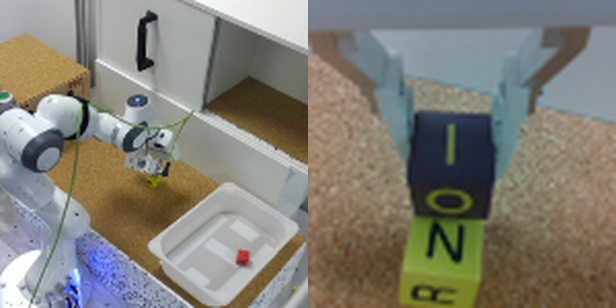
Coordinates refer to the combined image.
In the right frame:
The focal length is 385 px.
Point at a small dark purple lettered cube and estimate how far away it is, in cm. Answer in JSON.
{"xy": [456, 162], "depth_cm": 16.8}
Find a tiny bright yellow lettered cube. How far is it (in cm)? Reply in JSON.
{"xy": [441, 258], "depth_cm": 17.0}
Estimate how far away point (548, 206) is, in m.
0.242
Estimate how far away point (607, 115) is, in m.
0.318
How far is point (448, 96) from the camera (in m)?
0.311
